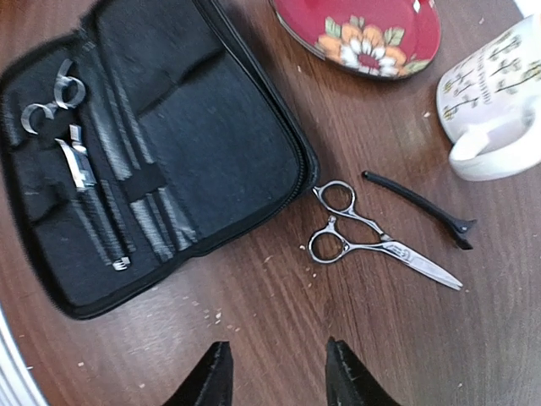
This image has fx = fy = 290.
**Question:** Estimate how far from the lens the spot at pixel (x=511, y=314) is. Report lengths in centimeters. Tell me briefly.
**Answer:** From the lens, the spot at pixel (x=511, y=314) is about 21.5 centimeters away.

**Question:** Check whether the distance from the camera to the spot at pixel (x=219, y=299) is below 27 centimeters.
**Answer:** Yes

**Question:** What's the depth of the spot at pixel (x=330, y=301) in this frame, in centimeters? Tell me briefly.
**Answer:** The distance from the camera to the spot at pixel (x=330, y=301) is 19.5 centimeters.

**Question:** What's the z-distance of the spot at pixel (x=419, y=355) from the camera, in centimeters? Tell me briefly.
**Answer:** From where the picture was taken, the spot at pixel (x=419, y=355) is about 20.1 centimeters away.

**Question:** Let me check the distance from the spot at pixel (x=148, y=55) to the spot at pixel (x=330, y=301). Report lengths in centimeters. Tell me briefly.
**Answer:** Going straight from the spot at pixel (x=148, y=55) to the spot at pixel (x=330, y=301) covers 21.6 centimeters.

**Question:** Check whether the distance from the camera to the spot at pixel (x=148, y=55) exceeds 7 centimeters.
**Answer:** Yes

